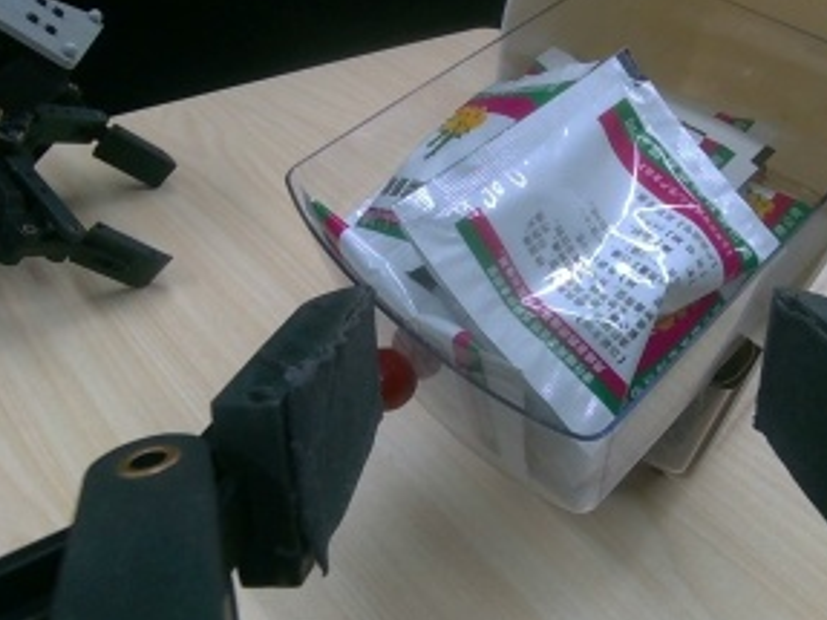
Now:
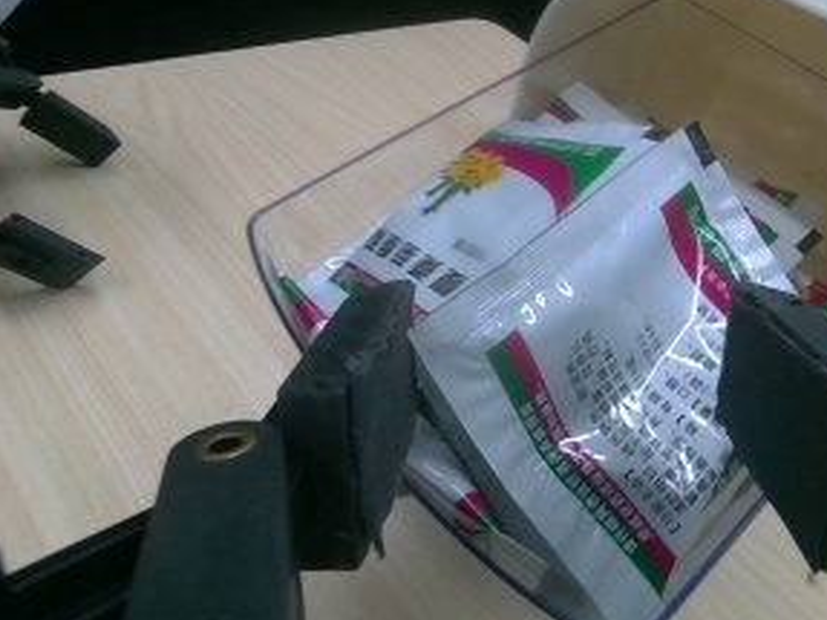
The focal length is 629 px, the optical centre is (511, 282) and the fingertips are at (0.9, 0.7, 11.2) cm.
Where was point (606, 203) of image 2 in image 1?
[549, 114]
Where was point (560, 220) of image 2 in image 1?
[510, 128]
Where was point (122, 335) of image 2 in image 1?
[192, 321]
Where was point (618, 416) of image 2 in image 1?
[571, 279]
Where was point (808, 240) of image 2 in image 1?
[762, 155]
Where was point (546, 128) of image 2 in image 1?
[521, 82]
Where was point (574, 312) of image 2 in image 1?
[528, 198]
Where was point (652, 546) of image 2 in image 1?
[605, 375]
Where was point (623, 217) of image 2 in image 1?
[565, 125]
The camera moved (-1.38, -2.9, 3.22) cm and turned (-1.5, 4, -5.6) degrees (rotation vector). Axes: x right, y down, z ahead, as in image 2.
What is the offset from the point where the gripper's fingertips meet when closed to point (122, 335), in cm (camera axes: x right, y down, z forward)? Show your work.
Match in image 1: (192, 321)
Lens distortion: small
Corrected for the turn = (192, 321) rotated by (1.5, -4, 5.6) degrees = (133, 271)
Shift in y = 271 - 335 = -64 px
Pixels from centre = 271 - 282 = -11 px
Depth = (focal length * move down - pixels from centre * move ahead) / shift = (629 * (-2.9) - (-11) * 3.22) / (-64) = (-1824.1 - (-35.42)) / (-64) = -1788.68 / (-64) = 27.9 cm
Right of the camera ≈ -17.5 cm
Down from the camera ≈ 2.4 cm
From the fingertips = (right, down, depth) - fingertips = (-17.5, 2.4, 27.9) - (0.9, 0.7, 11.2) = (-18.4, 1.7, 16.7) cm
If I closed now, would that point be between the fingertips? no
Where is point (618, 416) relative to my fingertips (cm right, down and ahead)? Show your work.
Match in image 1: (571, 279)
Lens distortion: small
Corrected for the turn = (571, 279) rotated by (1.5, -4, 5.6) degrees = (528, 266)
Shift in y = 266 - 416 = -150 px
Pixels from centre = 266 - 282 = -16 px
Depth = (focal length * move down - pixels from centre * move ahead) / shift = (629 * (-2.9) - (-16) * 3.22) / (-150) = (-1824.1 - (-51.52)) / (-150) = -1772.58 / (-150) = 11.8 cm
Right of the camera = (x - centre x) * depth / focal length = (618 - 511) * 11.8 / 629 = 2.0 cm
Down from the camera = (y - centre y) * depth / focal length = (416 - 282) * 11.8 / 629 = 2.5 cm
From the fingertips = (right, down, depth) - fingertips = (2.0, 2.5, 11.8) - (0.9, 0.7, 11.2) = (1.1, 1.8, 0.6) cm
If I closed now, would that point be between the fingertips? no
